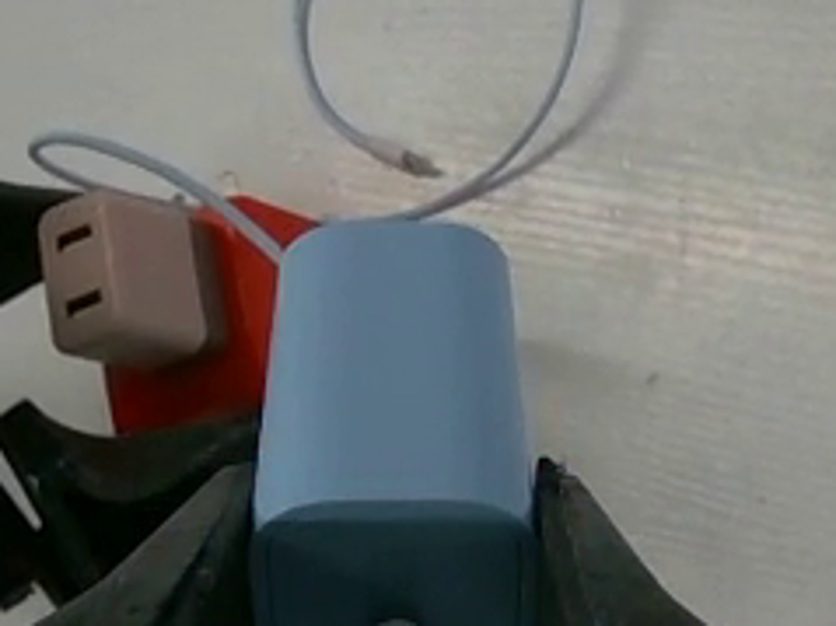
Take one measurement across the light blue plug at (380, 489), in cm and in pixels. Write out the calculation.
True size ~ 2.5 cm
Edges: (257, 489), (529, 489)
Size in pixels = 529 - 257 = 272 px
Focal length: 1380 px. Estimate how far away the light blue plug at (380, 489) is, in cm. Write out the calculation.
Distance from the camera = focal length * true size / size in pixels = 1380 * 2.5 / 272 = 12.7 cm
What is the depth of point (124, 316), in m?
0.351
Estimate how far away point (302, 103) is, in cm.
45.2
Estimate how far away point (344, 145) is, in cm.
44.3
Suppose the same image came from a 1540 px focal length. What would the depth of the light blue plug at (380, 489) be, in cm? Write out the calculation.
Distance from the camera = focal length * true size / size in pixels = 1540 * 2.5 / 272 = 14.2 cm
